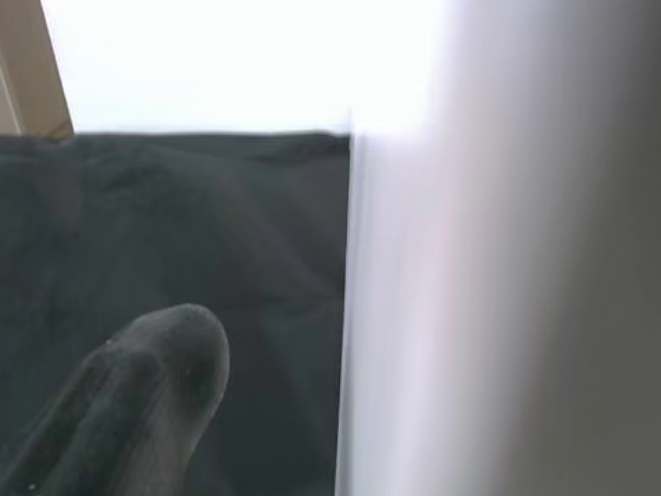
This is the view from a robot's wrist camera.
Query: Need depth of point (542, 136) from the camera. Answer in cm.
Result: 10.4cm
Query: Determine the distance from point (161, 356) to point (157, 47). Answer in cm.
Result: 51.4cm
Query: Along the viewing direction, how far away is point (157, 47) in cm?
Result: 53.0cm
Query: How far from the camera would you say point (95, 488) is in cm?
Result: 6.2cm
